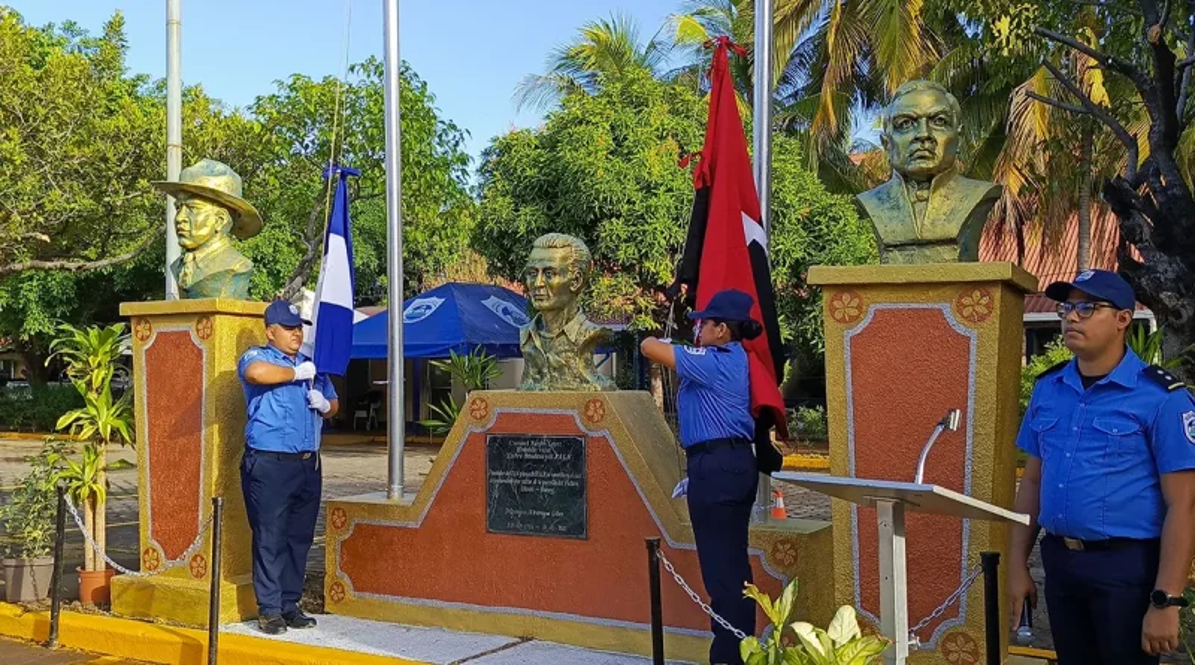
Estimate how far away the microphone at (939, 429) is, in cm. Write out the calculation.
Opposite edges: (960, 409), (913, 481)
Real size parallel to the image plane ≈ 28.3 cm
Apparent size = √((960 - 913)² + (481 - 409)²) = 86 px
Focal length ≈ 1080 px
Depth = focal length × real size / apparent size = 1080 × 28.3 / 86 = 355.4 cm
